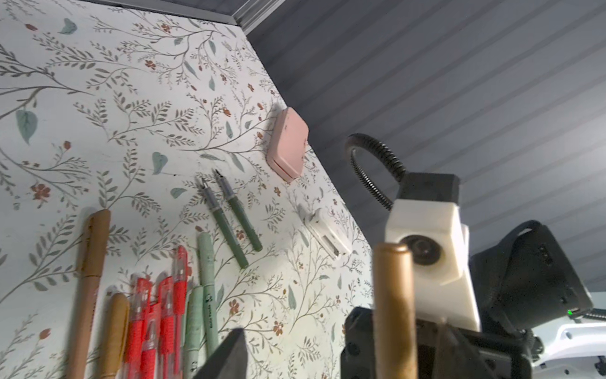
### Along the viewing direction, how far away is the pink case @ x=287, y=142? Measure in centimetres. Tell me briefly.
Measured from the camera, the pink case @ x=287, y=142 is 58.4cm away.

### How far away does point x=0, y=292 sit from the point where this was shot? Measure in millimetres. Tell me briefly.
Point x=0, y=292 is at a depth of 248mm.

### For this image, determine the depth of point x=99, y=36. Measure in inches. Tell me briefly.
From where the picture was taken, point x=99, y=36 is about 15.5in away.

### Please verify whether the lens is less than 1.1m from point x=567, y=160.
yes

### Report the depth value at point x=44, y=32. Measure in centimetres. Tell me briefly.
Point x=44, y=32 appears at a camera distance of 34.4cm.

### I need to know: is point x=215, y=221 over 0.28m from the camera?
yes

